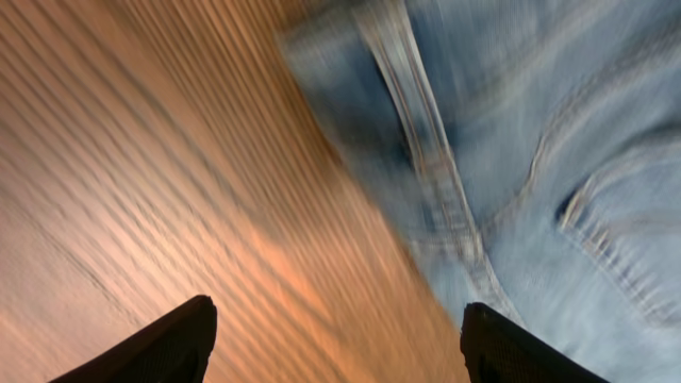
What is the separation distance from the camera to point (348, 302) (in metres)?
0.185

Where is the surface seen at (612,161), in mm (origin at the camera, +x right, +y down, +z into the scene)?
(143, -16, 181)

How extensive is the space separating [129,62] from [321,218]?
0.339 ft

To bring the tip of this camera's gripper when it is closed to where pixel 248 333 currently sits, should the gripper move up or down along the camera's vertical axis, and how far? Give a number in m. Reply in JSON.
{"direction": "down", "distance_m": 0.041}

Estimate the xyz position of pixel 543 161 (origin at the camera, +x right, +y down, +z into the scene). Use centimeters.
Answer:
(10.2, -1.6, 17.5)

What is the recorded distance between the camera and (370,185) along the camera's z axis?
16.6 cm

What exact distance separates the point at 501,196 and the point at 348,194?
80 millimetres

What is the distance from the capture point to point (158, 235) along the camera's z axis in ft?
0.522

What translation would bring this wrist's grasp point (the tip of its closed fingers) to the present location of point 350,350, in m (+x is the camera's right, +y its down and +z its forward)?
(0.006, 0.056, 0.100)

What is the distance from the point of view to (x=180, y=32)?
134 millimetres

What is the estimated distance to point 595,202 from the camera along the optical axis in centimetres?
18.7

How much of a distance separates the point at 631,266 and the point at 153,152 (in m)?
0.269

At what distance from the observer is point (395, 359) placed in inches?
7.95

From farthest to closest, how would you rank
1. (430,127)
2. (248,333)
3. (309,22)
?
(248,333), (430,127), (309,22)

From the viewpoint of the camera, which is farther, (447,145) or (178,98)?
(447,145)

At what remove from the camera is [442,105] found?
0.518 feet

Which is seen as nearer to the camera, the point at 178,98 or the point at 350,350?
the point at 178,98

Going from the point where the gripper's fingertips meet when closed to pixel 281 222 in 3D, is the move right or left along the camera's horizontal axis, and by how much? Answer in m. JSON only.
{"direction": "left", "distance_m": 0.028}

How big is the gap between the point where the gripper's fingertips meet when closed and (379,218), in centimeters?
8.2

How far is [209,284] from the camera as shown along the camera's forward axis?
0.559 ft

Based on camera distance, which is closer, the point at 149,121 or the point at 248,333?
the point at 149,121

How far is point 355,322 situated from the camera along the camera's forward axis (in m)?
0.190

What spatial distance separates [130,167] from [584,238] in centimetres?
23.7

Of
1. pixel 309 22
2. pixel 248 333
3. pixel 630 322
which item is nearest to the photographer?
pixel 309 22

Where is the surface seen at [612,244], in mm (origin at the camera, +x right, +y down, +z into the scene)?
(157, 30, 198)

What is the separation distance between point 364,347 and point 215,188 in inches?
4.75

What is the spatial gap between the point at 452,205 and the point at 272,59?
0.110m
